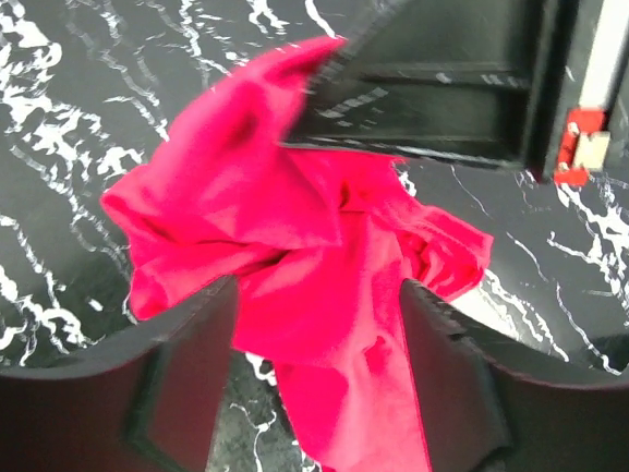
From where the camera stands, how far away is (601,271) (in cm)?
36.8

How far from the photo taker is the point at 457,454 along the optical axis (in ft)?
0.29

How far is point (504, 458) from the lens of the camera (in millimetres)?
67

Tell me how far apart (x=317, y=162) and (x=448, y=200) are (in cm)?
22.6

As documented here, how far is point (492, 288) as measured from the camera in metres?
0.35

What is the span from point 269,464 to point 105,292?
0.563 feet

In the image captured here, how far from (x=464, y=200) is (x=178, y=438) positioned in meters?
0.33

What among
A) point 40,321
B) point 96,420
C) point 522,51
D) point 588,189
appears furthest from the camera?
point 588,189

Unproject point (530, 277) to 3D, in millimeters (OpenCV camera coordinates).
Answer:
(185, 36, 358)

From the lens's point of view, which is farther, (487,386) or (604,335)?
(604,335)

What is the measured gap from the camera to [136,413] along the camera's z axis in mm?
73

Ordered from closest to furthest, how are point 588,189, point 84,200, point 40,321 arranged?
point 40,321 < point 84,200 < point 588,189

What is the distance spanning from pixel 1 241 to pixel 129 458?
1.036 feet

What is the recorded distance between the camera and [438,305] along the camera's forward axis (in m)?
0.12

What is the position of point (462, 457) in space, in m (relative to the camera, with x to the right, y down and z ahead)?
(0.031, 0.046, 0.087)

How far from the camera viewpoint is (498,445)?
6.9 centimetres

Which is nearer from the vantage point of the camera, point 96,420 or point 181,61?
point 96,420

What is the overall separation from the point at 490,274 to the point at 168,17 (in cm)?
36.2

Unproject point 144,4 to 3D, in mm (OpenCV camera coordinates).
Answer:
(-153, -208, 383)

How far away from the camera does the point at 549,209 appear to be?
37.8 cm

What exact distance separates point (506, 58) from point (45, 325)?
32.8 cm

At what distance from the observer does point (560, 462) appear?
5.5 cm

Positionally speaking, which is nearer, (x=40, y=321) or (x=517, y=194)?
(x=40, y=321)
